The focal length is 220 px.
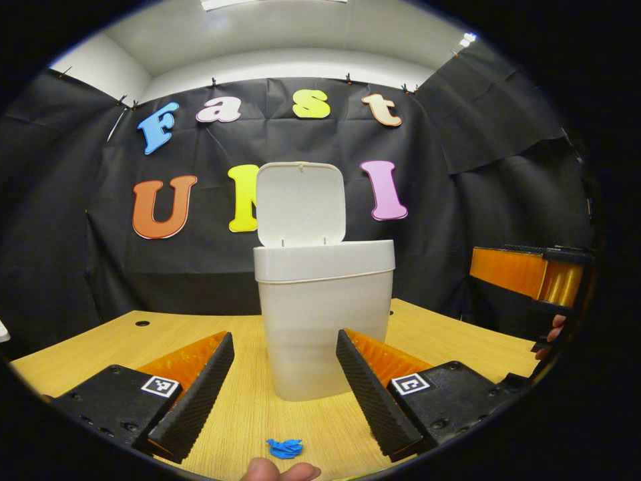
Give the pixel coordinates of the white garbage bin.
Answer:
(324, 321)

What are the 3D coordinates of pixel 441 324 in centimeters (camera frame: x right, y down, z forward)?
(34.0, 25.0, 47.2)

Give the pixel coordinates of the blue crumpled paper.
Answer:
[284,448]

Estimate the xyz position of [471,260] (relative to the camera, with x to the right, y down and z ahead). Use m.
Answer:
(0.661, 0.092, 0.756)

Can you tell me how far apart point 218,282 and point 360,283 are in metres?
0.555

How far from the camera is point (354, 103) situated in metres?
0.874

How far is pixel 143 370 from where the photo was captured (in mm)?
58

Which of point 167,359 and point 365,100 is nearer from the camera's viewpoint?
point 167,359

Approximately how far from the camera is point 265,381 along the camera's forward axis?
29.4 centimetres

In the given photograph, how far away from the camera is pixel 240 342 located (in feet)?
1.435

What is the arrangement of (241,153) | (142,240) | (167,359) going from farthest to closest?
(241,153), (142,240), (167,359)

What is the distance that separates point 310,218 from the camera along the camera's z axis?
424 mm

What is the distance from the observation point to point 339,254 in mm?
224

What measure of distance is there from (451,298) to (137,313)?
126.1cm

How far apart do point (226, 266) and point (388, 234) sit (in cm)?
64.0

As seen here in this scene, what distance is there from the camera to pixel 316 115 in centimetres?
84.1

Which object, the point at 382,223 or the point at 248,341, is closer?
the point at 248,341

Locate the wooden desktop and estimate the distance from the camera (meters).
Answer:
(451, 340), 0.381 meters

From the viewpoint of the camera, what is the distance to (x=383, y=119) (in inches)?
34.66

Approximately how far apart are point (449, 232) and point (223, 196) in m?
0.917
